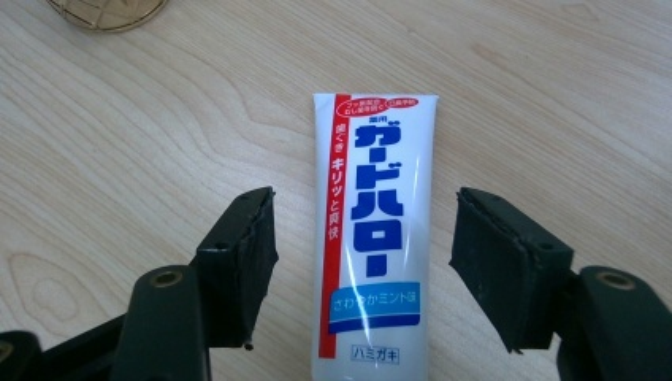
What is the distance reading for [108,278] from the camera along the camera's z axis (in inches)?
6.04

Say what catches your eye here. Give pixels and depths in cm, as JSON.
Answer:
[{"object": "white toothpaste tube", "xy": [376, 238], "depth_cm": 12.5}]

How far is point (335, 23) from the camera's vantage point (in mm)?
200

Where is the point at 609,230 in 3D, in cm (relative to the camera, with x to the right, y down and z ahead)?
(12.5, 1.8, 15.5)

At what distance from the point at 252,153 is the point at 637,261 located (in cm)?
18.3

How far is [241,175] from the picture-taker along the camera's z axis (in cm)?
16.9

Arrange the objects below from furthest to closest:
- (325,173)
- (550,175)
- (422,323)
(550,175), (325,173), (422,323)

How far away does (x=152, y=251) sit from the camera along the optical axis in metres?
0.157

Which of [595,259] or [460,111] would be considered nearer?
[595,259]

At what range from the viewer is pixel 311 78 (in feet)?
0.613

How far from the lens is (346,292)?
118 mm

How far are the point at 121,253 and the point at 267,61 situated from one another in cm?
12.2

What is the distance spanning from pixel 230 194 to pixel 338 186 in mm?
59

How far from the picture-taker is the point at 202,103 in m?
0.183

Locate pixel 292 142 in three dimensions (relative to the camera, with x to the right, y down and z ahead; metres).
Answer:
(-0.022, -0.024, 0.174)

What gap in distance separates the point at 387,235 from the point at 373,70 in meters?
0.103

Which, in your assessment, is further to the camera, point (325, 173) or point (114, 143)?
point (114, 143)

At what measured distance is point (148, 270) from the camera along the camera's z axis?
0.154 m
